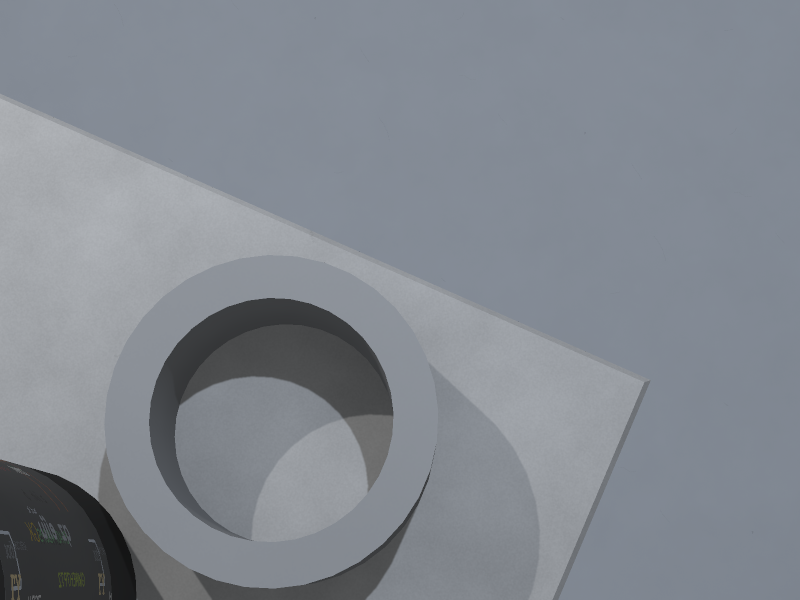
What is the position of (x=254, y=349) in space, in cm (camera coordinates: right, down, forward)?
(-5.1, 1.7, 48.8)

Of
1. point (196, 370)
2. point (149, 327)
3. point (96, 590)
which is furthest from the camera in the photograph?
point (196, 370)

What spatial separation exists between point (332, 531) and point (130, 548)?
0.086 meters

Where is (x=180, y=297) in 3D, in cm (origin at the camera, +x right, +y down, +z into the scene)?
(-6.9, -0.1, 44.2)

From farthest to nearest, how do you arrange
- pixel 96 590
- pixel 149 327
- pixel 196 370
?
pixel 196 370 → pixel 149 327 → pixel 96 590

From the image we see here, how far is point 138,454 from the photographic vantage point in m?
0.433

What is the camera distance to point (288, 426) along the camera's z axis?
483 mm

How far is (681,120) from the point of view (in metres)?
1.156

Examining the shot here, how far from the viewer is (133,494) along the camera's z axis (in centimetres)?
43.1

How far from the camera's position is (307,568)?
42.6 centimetres

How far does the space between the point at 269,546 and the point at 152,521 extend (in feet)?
0.121

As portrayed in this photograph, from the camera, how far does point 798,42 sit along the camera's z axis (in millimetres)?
1168

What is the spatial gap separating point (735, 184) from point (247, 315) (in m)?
0.762

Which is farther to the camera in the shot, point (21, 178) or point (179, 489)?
point (21, 178)

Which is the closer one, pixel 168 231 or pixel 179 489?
pixel 179 489

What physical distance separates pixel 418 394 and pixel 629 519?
0.696 metres

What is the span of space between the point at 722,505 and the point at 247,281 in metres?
0.738

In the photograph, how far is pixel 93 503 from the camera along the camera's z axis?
46.6 centimetres

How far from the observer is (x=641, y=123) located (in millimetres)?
1156

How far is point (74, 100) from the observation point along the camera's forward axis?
1.164 m

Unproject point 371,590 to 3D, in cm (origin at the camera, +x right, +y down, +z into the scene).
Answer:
(-1.0, 9.8, 47.2)

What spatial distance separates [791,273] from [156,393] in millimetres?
794

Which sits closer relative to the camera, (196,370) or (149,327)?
(149,327)
